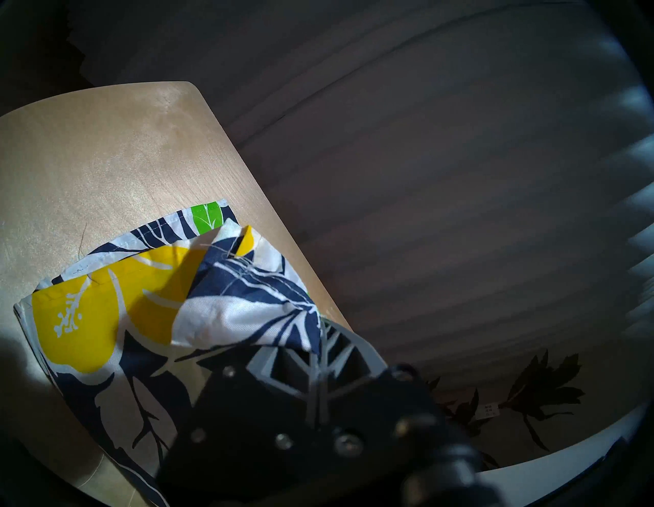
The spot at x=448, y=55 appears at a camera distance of 25.6 in.
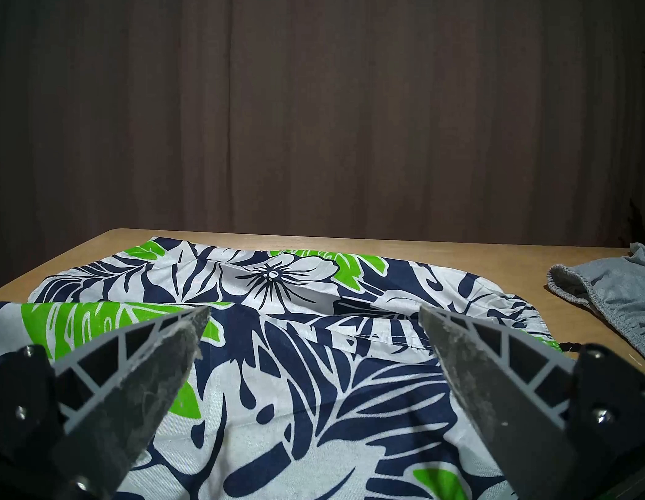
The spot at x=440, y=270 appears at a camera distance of 12.0 in.
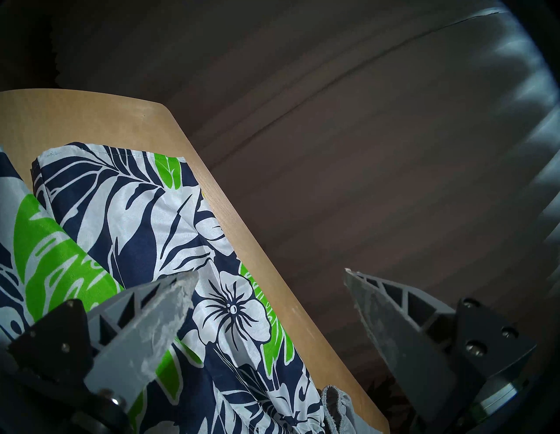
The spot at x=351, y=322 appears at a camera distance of 42.6 in.
